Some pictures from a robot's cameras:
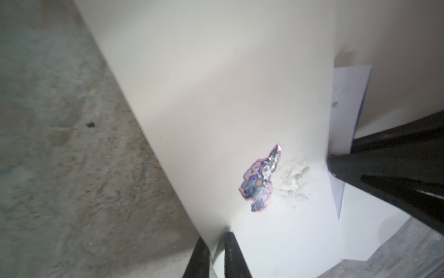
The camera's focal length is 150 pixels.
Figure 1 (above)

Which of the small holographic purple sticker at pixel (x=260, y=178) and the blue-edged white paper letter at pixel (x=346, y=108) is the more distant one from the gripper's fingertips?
The blue-edged white paper letter
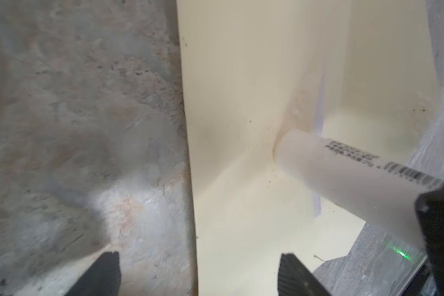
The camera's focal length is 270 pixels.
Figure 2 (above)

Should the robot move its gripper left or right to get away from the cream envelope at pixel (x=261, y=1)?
Left
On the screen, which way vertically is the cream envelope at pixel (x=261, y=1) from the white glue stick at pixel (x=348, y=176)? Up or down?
Up
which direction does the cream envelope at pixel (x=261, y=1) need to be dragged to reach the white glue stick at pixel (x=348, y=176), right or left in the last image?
Right
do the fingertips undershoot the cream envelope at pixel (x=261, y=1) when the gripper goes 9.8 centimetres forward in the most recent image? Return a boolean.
False
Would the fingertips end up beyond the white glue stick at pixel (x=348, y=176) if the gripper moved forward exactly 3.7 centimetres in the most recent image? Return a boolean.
True
